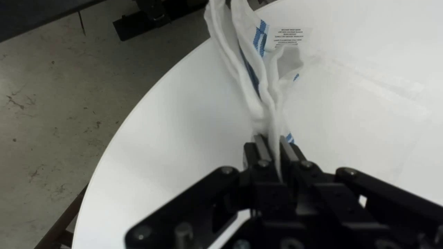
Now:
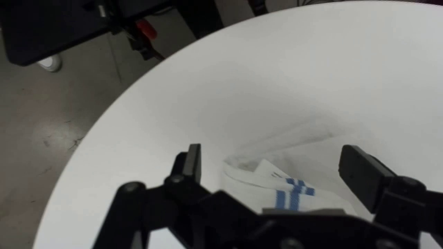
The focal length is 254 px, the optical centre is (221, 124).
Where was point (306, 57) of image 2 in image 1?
[364, 39]
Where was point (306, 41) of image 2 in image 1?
[365, 20]
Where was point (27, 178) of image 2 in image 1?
out of view
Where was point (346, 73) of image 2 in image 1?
[399, 57]
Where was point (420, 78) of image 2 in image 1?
out of view
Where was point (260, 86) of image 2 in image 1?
[315, 72]
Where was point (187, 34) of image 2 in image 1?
out of view
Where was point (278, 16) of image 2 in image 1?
out of view
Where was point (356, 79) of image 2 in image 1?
[407, 63]
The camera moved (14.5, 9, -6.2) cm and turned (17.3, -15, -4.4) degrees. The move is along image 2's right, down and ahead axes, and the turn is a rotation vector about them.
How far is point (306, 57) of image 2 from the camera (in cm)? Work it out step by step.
Match in image 1: (364, 39)
Lens distortion: small
Corrected for the turn = (364, 39) rotated by (-17.3, 15, 4.4) degrees = (462, 125)
Shift in x = 462 - 306 = 156 px
Pixels from centre = 462 - 221 = 241 px
Depth = (focal length * move right - pixels from centre * move ahead) / shift = (254 * 14.5 - 241 * (-6.2)) / 156 = (3683 - (-1494.2)) / 156 = 5177.2 / 156 = 33.2 cm
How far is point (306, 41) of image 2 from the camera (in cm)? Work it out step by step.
Match in image 1: (365, 20)
Lens distortion: small
Corrected for the turn = (365, 20) rotated by (-17.3, 15, 4.4) degrees = (460, 105)
Shift in x = 460 - 306 = 154 px
Pixels from centre = 460 - 221 = 239 px
Depth = (focal length * move right - pixels from centre * move ahead) / shift = (254 * 14.5 - 239 * (-6.2)) / 154 = (3683 - (-1481.8)) / 154 = 5164.8 / 154 = 33.5 cm
